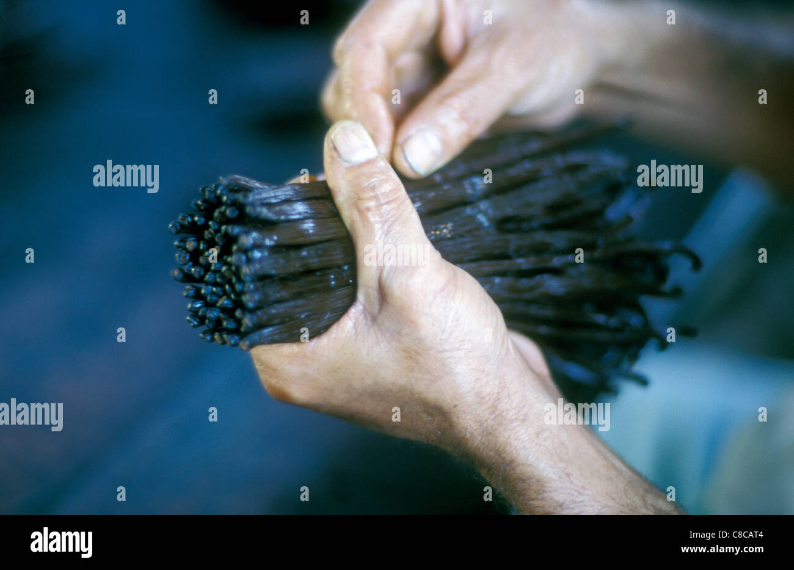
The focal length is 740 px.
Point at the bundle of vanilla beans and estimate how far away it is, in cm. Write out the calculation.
Location: (476, 224)
Opposite edges: (178, 252), (694, 256)
Size in the image = √((694 - 178)² + (256 - 252)²) = 516 px
Actual size ≈ 18.0 cm
Depth = focal length · actual size / size in the image = 740 · 18.0 / 516 = 25.8 cm
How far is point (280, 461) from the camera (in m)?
0.327
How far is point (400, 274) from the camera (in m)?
0.201
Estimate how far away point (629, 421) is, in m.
0.309
